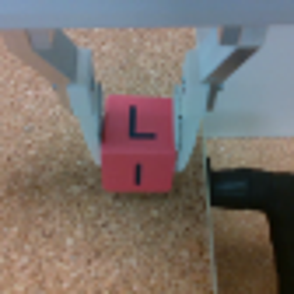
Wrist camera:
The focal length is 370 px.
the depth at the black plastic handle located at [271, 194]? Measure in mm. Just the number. 271
